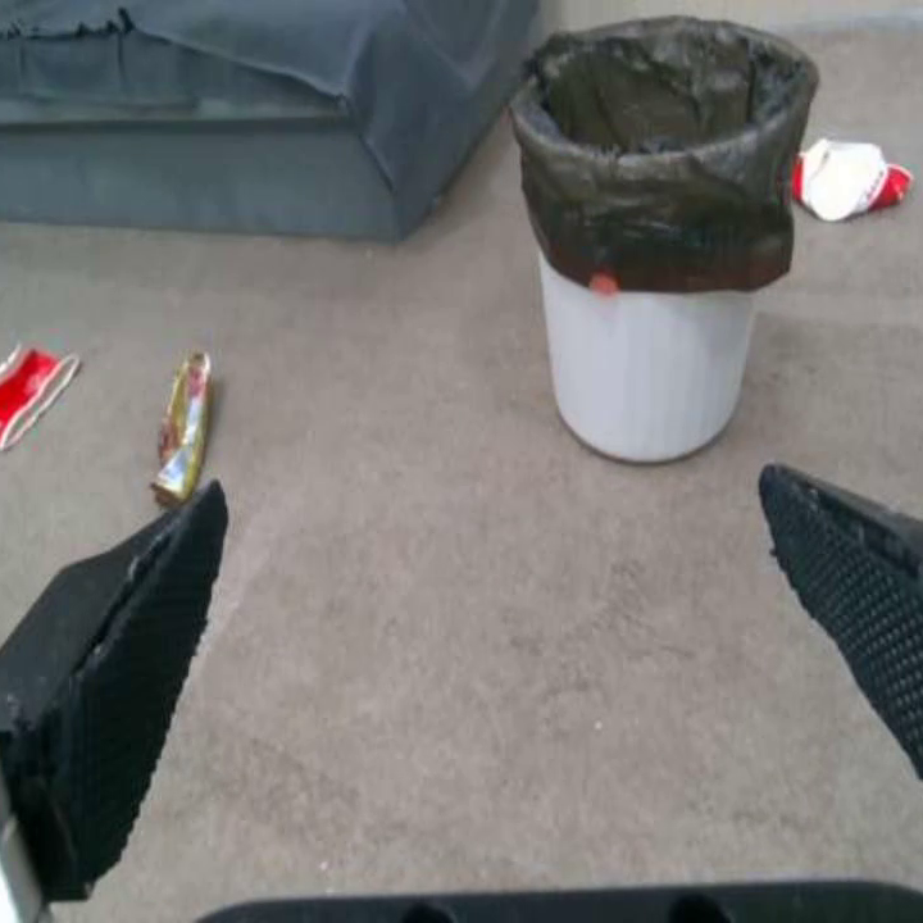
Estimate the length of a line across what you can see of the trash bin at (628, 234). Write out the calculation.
Physical span ~ 22.0 cm
Edges: (531, 220), (791, 258)
Apparent span = sqrt((791 - 531)**2 + (258 - 220)**2) = 263 px
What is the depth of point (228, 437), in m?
0.794
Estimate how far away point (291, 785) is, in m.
0.506
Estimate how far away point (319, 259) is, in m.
1.081
